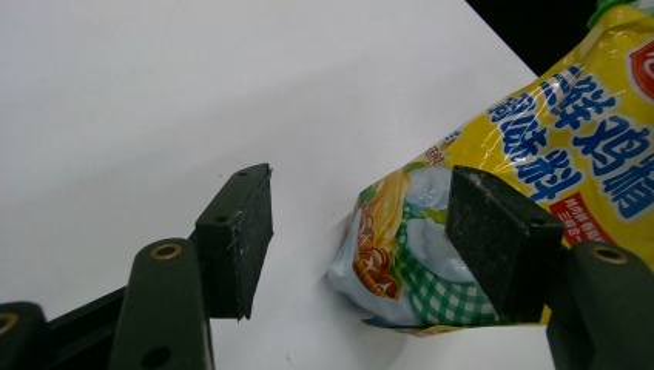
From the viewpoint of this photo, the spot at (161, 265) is 6.5 centimeters away.
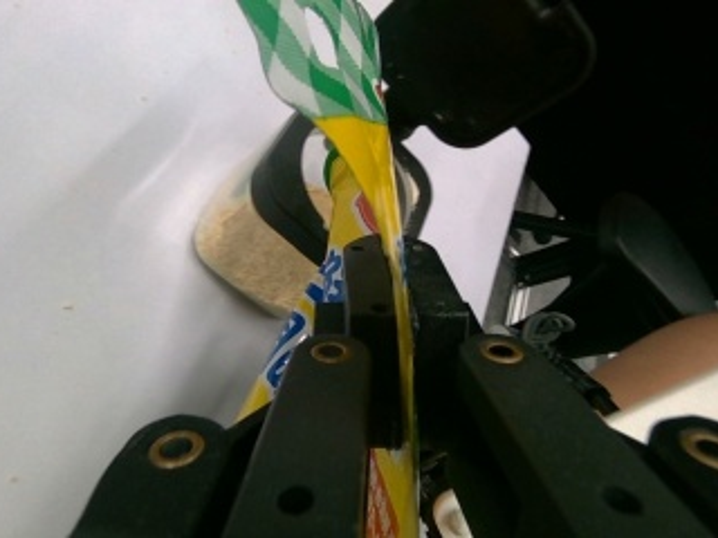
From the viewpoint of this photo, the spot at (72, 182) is 20.8 centimeters away.
